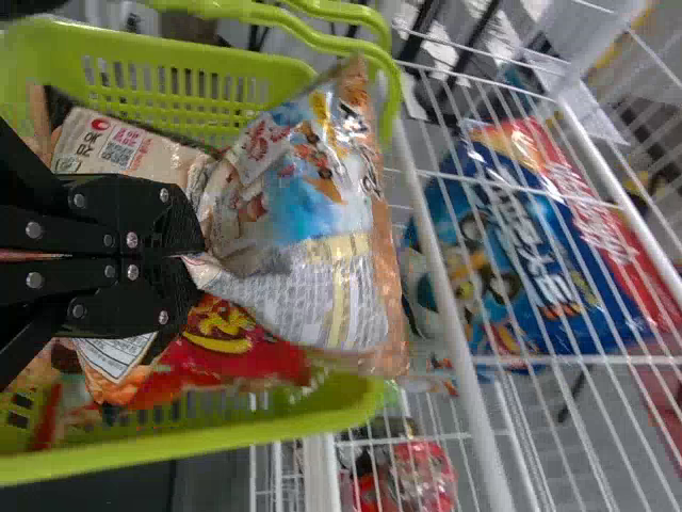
Question: What's the spatial distance between the point at [412, 384] and the point at [542, 255]? Answer in cm.
Answer: 23.4 centimetres

Question: How far would I have to move to get from the point at [498, 196] to the point at [445, 223] in a straight line? Answer in cm.
Answer: 6.6 centimetres

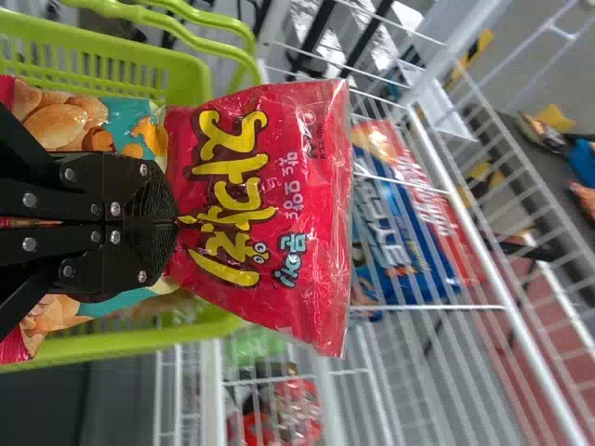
Question: What's the spatial distance between the point at [416, 272] and the point at [418, 185]? Answer in cm.
Answer: 11.4 centimetres

Question: How far would I have to move to get from the point at [372, 208] to the point at [550, 116] in a straight line? Answer in cm.
Answer: 150.4 centimetres

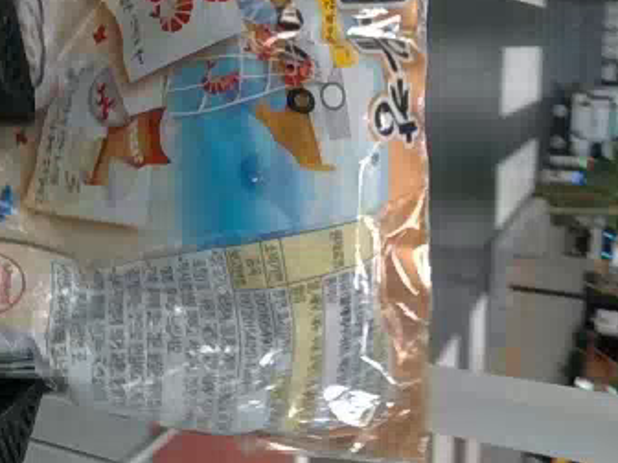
Question: What's the spatial distance between the point at [32, 63] and the point at [122, 324]? Answer in cm.
Answer: 5.8 centimetres

Question: How far would I have to move to get from the point at [74, 26] to the point at [462, 403] in a straight line? Answer in cm.
Answer: 14.0 centimetres

